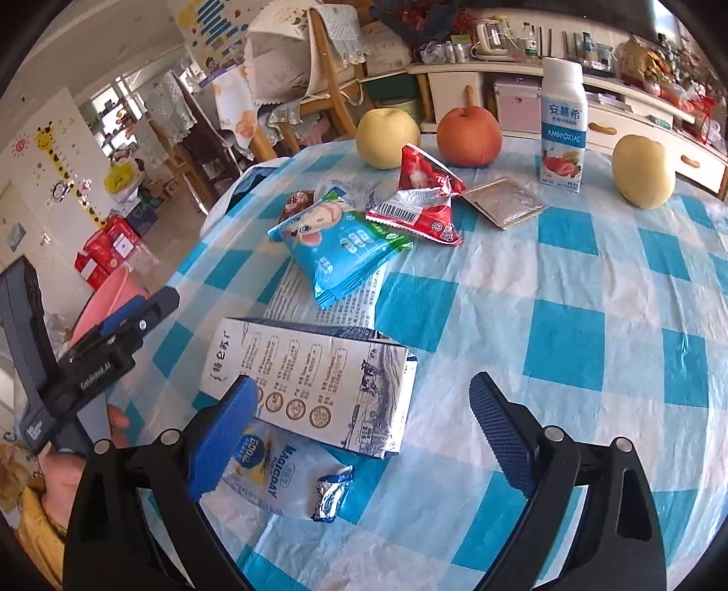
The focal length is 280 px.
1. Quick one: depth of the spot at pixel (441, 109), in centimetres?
111.6 cm
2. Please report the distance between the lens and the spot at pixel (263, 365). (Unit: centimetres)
15.2 cm
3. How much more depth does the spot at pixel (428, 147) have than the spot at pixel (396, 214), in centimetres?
13.5 cm
